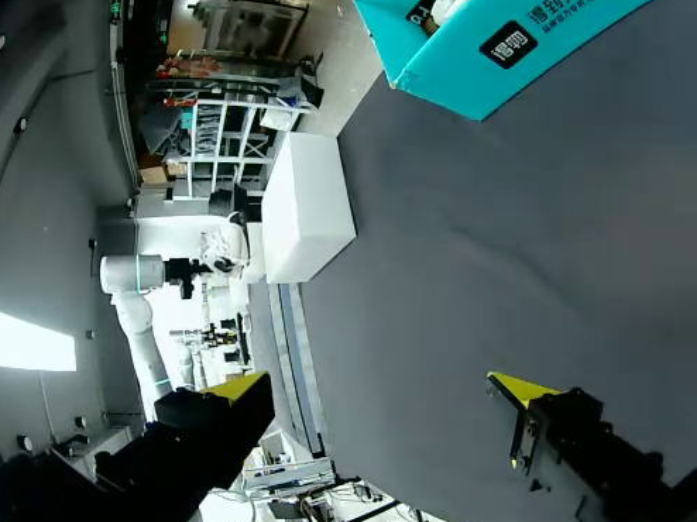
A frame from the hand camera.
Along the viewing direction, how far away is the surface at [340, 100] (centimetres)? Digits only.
255.8
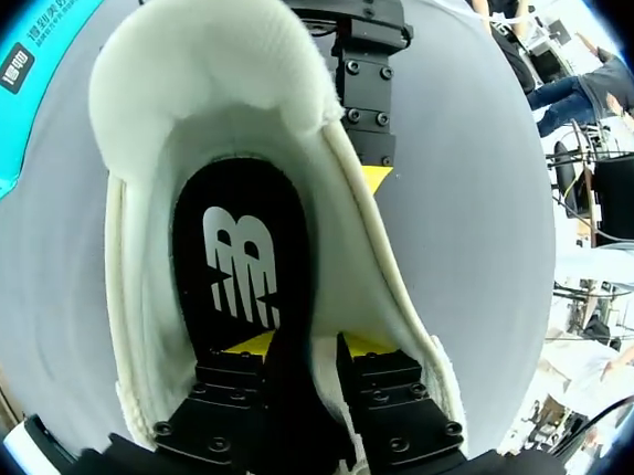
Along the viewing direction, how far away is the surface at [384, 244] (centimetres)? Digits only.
7.3
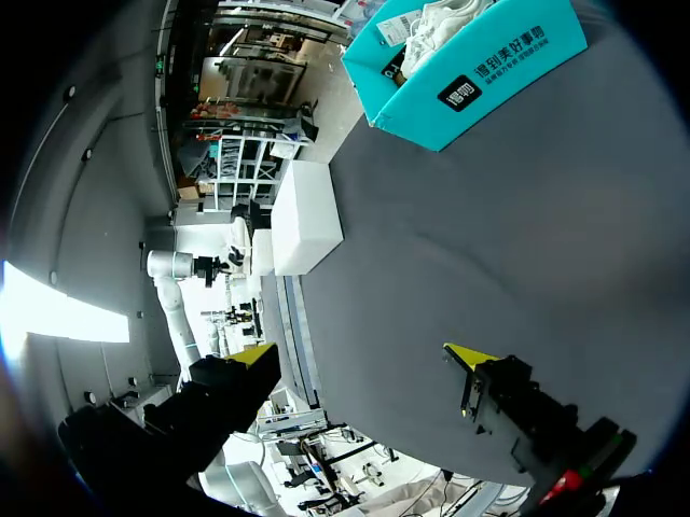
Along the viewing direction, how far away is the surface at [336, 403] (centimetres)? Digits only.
82.8
